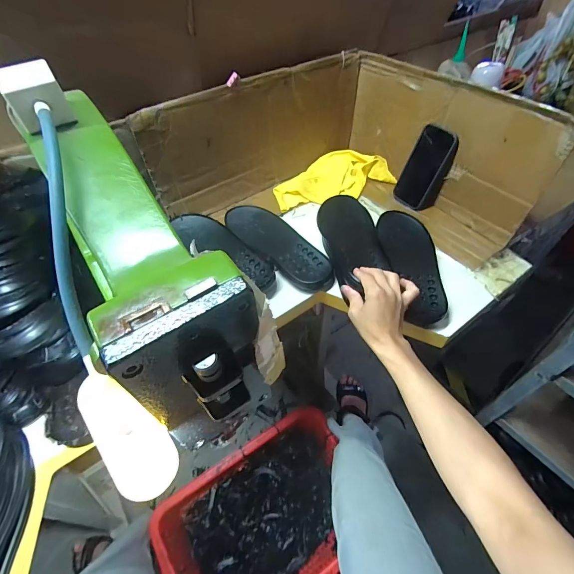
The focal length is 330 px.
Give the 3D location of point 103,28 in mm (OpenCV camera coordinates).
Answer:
(-288, -405, 512)

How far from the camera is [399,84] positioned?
0.719 metres

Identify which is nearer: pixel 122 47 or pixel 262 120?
pixel 122 47

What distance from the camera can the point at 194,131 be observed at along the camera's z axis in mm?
654

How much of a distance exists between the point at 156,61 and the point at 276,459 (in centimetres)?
106.1

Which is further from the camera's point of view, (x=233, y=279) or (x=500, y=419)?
(x=500, y=419)

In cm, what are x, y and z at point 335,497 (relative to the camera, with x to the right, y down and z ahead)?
(8.8, 38.6, 59.9)

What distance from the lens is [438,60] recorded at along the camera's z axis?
0.971 meters

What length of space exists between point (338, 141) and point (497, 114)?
39.3 cm

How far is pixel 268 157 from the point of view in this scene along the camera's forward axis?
2.579ft

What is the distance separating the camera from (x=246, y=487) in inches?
38.50

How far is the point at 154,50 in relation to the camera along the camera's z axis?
0.554 meters

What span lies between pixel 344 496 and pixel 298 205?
1.968ft

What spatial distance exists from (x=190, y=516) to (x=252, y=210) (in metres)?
0.931

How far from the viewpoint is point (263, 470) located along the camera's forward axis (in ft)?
3.312

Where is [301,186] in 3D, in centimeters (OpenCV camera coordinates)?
(3.5, -24.8, 81.1)

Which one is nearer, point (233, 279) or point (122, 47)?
point (233, 279)

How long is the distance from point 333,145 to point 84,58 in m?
0.582

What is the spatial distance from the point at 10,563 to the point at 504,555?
0.514m

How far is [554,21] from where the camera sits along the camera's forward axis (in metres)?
1.063

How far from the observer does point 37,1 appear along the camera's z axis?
0.459 meters

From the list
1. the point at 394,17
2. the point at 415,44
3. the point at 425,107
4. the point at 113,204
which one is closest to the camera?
the point at 113,204

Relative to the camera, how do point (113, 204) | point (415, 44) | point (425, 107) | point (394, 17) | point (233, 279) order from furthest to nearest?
point (415, 44), point (394, 17), point (425, 107), point (113, 204), point (233, 279)
